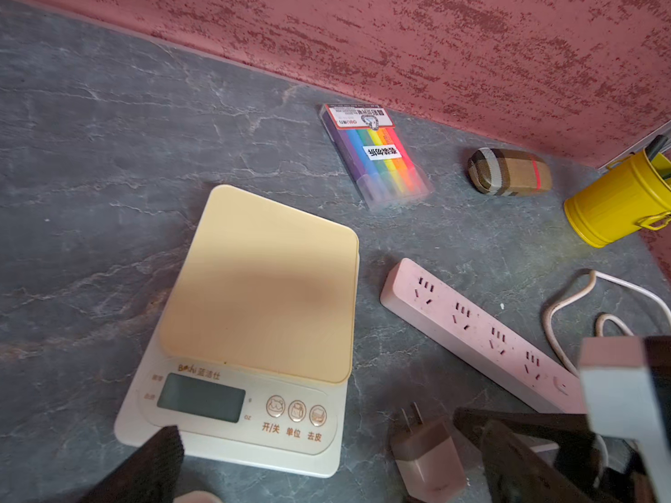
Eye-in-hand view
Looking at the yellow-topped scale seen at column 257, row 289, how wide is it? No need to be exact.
0.13 m
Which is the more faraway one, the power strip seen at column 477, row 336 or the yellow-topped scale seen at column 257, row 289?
the power strip
